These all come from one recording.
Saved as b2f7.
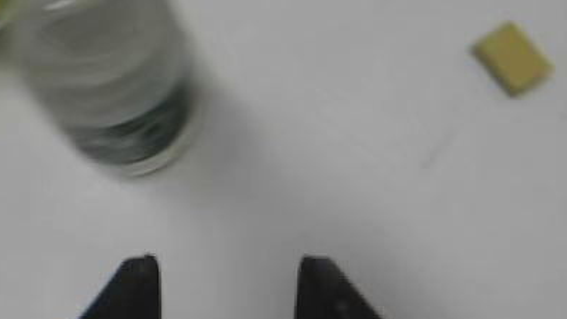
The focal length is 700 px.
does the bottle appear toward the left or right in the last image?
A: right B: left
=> B: left
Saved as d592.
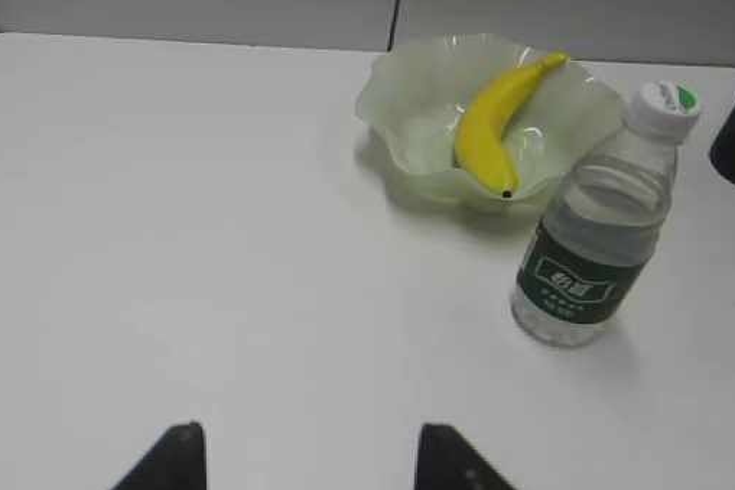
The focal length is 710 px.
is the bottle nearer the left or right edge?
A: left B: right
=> B: right
